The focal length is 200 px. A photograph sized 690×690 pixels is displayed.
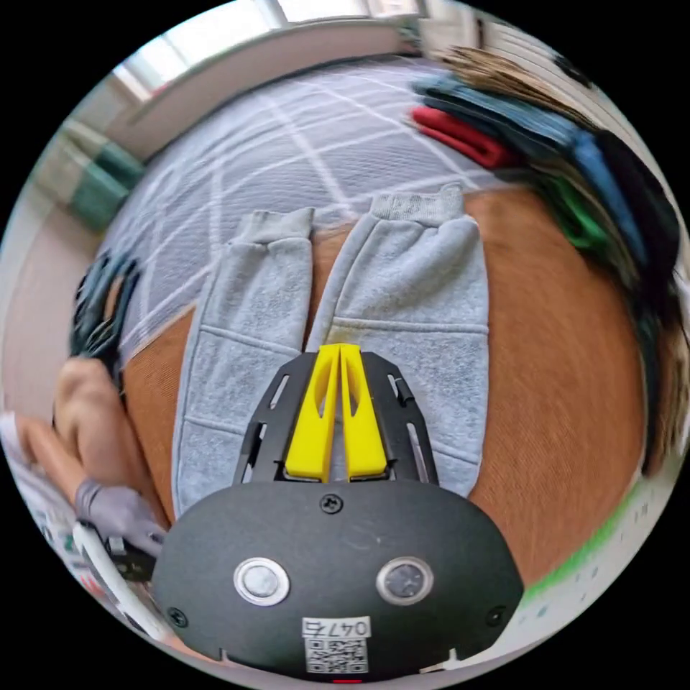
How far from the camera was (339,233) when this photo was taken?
0.193m

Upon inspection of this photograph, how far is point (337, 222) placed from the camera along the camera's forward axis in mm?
197

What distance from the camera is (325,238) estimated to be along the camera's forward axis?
19.4cm
